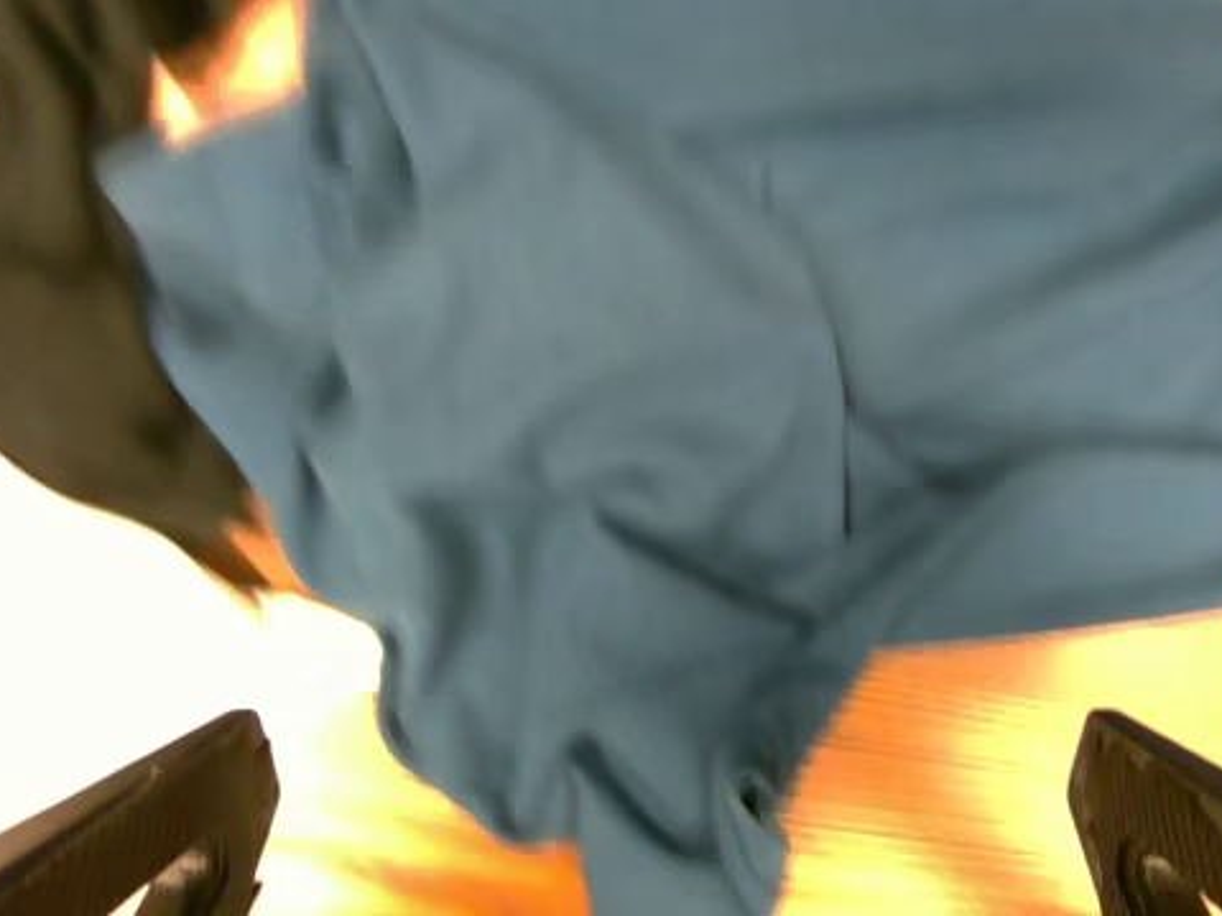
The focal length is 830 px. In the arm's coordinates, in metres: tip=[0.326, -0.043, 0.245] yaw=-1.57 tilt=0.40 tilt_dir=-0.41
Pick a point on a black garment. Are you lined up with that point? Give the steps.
Black garment: pixel (1, 292)
Where the gripper would land: (575, 483)
Error right in the picture ≈ -0.189 m
Error up in the picture ≈ 0.070 m
Picture right, in the arm's axes = (cos(yaw), sin(yaw)) = (cos(-1.57), sin(-1.57)) = (0.001, -1.000)
Picture up, in the arm's axes = (-sin(yaw), cos(yaw)) = (1.000, 0.001)
Move = error right × picture right + error up × picture up = -0.189 × (0.001, -1.000) + 0.070 × (1.000, 0.001) = (0.070, 0.189) m
Goal = tip + move = (0.326, -0.043) + (0.070, 0.189) = (0.396, 0.146) m
Distance to move = √(0.070² + 0.189²) = 0.202 m
Lined up (within 0.02 m)? 0.202 ≥ 0.02, so no
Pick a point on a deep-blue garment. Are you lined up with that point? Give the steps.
Deep-blue garment: pixel (761, 332)
Where the gripper would land: (575, 483)
Error right in the picture ≈ 0.078 m
Error up in the picture ≈ 0.064 m
Picture right, in the arm's axes = (cos(yaw), sin(yaw)) = (cos(-1.57), sin(-1.57)) = (0.001, -1.000)
Picture up, in the arm's axes = (-sin(yaw), cos(yaw)) = (1.000, 0.001)
Move = error right × picture right + error up × picture up = 0.078 × (0.001, -1.000) + 0.064 × (1.000, 0.001) = (0.064, -0.078) m
Goal = tip + move = (0.326, -0.043) + (0.064, -0.078) = (0.390, -0.121) m
Distance to move = √(0.064² + (-0.078)²) = 0.101 m
Lined up (within 0.02 m)? 0.101 ≥ 0.02, so no
